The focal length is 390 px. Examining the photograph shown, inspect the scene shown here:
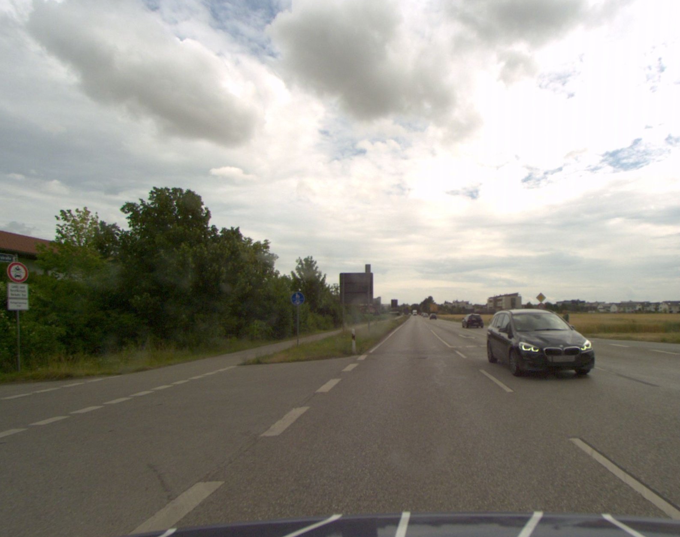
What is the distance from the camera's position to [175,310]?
1933 cm

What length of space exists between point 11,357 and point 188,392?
672 centimetres

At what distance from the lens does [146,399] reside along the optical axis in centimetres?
887

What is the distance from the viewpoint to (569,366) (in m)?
7.74

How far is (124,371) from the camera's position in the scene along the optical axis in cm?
1312

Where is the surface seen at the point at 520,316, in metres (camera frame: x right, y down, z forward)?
(4.99, 1.30, 9.99)

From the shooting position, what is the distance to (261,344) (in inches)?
1011

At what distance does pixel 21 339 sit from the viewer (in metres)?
13.2

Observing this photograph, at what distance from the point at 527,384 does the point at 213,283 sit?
15.9 metres

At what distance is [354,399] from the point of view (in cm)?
766

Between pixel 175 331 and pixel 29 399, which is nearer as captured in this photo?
pixel 29 399

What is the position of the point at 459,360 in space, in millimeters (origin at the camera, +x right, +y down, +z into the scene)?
(4176, 3162, 12733)

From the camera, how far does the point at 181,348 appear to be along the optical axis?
20.4 meters

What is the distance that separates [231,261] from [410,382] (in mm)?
15464

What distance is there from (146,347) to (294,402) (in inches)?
546

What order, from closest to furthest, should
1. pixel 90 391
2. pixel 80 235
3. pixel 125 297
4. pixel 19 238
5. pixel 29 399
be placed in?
1. pixel 29 399
2. pixel 90 391
3. pixel 125 297
4. pixel 80 235
5. pixel 19 238

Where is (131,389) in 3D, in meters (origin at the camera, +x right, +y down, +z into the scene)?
(-5.05, 3.06, 10.47)

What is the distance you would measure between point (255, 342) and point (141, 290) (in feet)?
24.7

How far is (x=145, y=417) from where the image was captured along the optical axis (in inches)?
285

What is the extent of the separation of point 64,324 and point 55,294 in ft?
5.00

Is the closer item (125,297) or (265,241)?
(125,297)

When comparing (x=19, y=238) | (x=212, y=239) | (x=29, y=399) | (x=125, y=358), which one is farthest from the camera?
(x=19, y=238)

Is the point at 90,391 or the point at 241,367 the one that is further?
the point at 241,367
